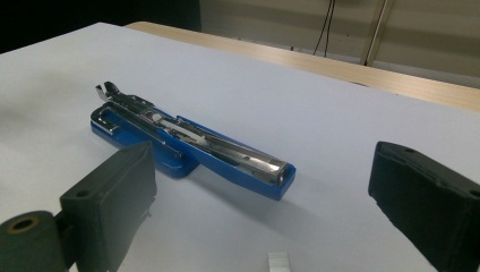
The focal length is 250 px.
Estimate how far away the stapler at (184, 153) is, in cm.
20.3
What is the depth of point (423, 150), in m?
0.214
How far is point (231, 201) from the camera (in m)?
0.184
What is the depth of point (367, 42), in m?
1.250
